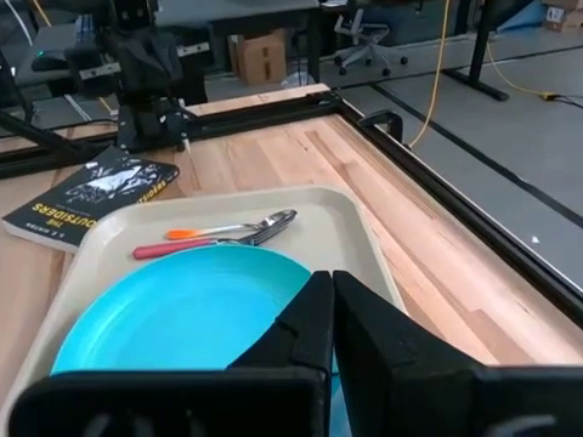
camera depth of the plate at x=184, y=321 (metres): 0.39
the spot at x=553, y=40 depth (from camera) (metres): 3.64
closest between the spot at x=362, y=72 and the spot at x=373, y=100: spot at x=373, y=100
closer to viewer the spot at x=458, y=73 vs the spot at x=232, y=232: spot at x=232, y=232
